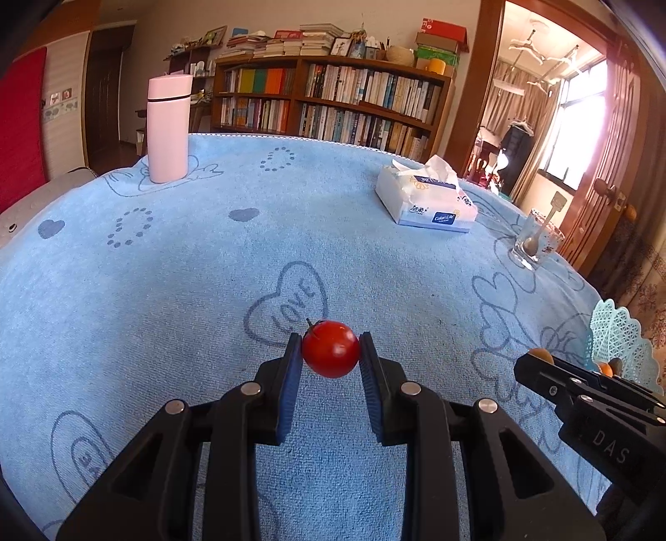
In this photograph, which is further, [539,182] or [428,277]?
[539,182]

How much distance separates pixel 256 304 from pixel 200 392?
75mm

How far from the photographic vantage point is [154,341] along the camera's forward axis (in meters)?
0.135

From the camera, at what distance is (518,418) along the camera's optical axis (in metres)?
0.133

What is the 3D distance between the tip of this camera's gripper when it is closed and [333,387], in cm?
3.6

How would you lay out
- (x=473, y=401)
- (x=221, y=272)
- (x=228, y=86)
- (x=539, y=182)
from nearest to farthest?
(x=473, y=401) < (x=221, y=272) < (x=228, y=86) < (x=539, y=182)

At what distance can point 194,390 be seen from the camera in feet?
0.398

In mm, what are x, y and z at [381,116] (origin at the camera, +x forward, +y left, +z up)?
(1097, -255, 792)

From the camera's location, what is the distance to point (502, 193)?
134.68 inches

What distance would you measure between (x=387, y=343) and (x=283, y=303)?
0.080 meters

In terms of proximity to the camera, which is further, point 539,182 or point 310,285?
point 539,182

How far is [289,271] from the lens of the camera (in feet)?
0.677

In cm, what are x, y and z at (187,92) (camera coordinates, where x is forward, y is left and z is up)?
(23.8, 19.0, 24.3)

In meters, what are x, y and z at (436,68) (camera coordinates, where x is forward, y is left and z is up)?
(0.788, -0.473, 0.914)

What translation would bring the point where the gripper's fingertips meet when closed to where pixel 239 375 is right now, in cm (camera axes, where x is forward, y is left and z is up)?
(0.6, 5.3, -2.5)

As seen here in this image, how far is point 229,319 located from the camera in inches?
6.43

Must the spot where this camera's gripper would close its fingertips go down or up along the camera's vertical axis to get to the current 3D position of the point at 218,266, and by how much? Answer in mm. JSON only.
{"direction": "up", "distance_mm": 41}

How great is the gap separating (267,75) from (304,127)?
19.95 inches

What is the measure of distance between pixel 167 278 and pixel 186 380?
8.8 cm

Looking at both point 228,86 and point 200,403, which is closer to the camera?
point 200,403

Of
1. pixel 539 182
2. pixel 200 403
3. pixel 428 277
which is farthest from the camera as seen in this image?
pixel 539 182

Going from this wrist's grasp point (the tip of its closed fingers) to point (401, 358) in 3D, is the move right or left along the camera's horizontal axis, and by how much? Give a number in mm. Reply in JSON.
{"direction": "right", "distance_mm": 49}

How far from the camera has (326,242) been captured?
244 mm

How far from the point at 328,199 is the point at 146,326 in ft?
0.811

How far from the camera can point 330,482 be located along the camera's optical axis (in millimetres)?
100

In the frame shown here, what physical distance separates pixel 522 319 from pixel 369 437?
0.209m

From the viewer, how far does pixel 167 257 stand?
7.40 inches
